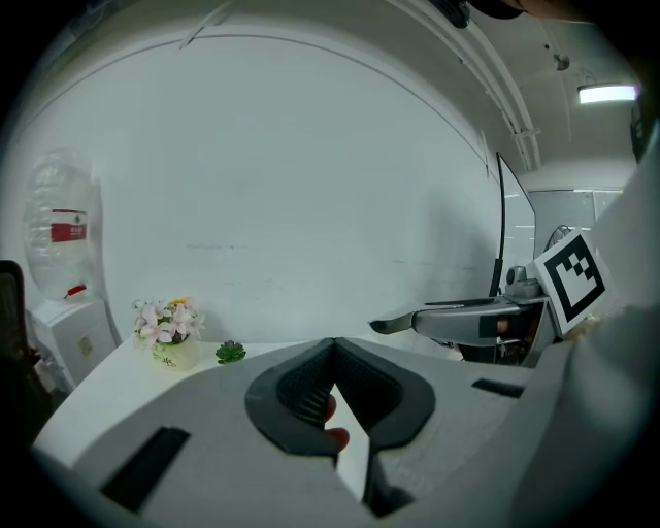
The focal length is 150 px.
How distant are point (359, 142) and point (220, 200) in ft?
1.880

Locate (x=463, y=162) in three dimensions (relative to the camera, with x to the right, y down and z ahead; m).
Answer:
(1.002, -0.769, 0.848)

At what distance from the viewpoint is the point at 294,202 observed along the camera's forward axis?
49.7cm

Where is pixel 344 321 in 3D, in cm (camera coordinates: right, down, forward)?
(5.5, 24.3, 62.5)

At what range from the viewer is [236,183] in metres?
0.422

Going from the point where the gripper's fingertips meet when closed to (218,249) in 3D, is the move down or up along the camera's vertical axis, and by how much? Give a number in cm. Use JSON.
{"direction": "up", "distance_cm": 9.8}

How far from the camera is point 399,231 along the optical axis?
2.197 feet

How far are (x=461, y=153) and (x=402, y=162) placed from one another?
77.2 centimetres

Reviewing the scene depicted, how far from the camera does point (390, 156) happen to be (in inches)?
23.90

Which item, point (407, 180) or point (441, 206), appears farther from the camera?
point (441, 206)

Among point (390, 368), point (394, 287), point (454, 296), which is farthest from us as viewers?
point (454, 296)

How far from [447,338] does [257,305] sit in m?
0.530

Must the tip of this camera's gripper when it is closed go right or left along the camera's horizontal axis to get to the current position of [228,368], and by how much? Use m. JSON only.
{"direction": "left", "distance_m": 0.058}

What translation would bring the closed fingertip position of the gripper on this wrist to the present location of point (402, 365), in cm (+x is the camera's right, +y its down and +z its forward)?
(2.6, -0.4, -4.6)

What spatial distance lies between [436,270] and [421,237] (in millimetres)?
248

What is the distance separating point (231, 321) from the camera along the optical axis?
467 millimetres

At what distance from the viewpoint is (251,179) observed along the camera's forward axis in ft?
1.432

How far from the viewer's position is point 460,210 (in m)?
0.854

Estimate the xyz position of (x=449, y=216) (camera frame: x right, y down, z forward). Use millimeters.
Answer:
(722, -291, 806)

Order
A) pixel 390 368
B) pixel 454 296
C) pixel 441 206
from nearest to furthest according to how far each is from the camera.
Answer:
pixel 390 368
pixel 441 206
pixel 454 296

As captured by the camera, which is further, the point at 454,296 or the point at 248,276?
the point at 454,296

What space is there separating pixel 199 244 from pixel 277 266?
0.268 meters

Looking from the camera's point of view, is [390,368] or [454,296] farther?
[454,296]

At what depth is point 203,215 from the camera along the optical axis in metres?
0.398

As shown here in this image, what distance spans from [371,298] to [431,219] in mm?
544

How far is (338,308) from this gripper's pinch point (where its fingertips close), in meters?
0.513

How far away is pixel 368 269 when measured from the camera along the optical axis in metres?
0.633
